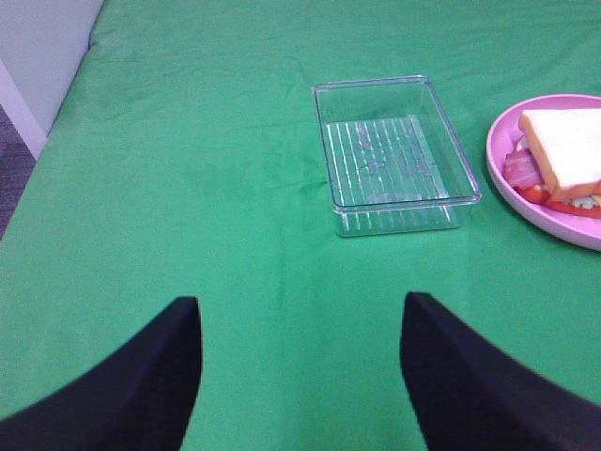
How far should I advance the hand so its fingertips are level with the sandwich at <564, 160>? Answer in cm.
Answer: 30.9 cm forward.
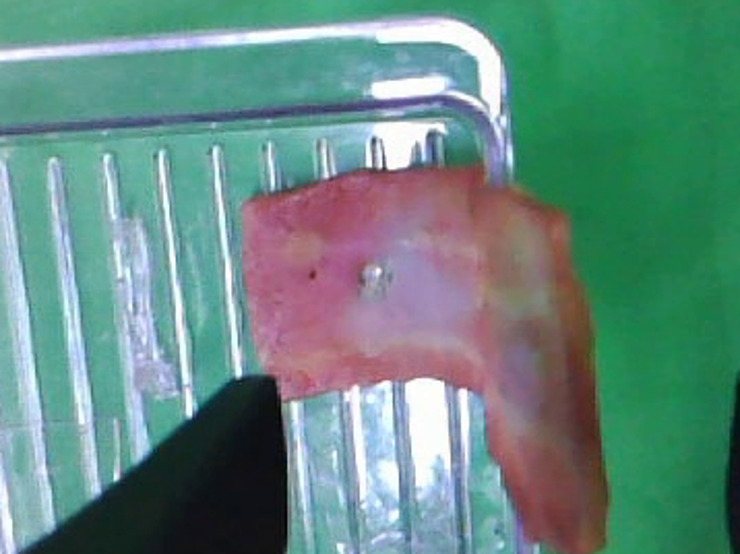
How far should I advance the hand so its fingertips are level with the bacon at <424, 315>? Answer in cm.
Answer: 7.9 cm forward.
